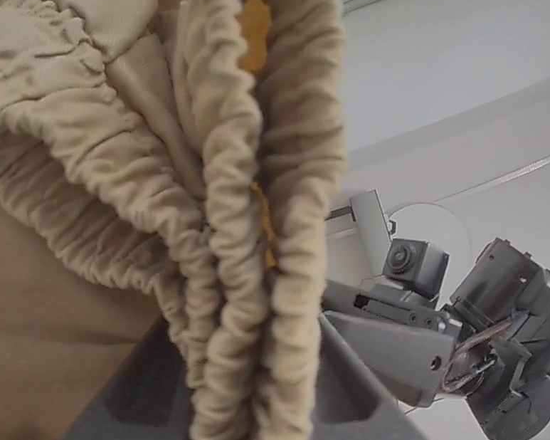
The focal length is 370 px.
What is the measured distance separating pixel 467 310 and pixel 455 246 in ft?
8.239

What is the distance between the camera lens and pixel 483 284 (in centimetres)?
25.6

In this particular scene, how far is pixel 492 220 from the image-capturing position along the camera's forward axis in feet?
8.097

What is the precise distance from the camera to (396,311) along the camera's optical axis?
0.698ft

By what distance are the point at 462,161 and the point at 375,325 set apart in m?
2.647

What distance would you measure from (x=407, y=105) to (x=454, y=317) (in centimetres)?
180.8

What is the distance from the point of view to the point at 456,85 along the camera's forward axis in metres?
1.792

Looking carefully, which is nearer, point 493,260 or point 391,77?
point 493,260

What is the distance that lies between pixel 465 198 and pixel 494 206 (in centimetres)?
22.3

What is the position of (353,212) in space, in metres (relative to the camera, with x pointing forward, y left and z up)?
(2.323, -0.482, 0.036)

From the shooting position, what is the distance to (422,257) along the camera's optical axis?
23.8 cm

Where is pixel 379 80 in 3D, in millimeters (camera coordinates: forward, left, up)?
(1844, -574, 712)

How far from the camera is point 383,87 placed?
1849mm

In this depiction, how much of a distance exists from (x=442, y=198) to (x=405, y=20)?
1253 mm

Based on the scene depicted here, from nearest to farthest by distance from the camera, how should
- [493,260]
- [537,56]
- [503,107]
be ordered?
1. [493,260]
2. [537,56]
3. [503,107]

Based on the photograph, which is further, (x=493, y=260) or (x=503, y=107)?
(x=503, y=107)

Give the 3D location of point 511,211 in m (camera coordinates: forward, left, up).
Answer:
(2.437, -1.654, -0.033)

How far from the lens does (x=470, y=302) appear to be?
0.846 feet

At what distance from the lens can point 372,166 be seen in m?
2.514

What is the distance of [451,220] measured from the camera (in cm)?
252.5

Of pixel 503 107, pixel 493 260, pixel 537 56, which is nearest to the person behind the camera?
pixel 493 260

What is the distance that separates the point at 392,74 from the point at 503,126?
1131 millimetres
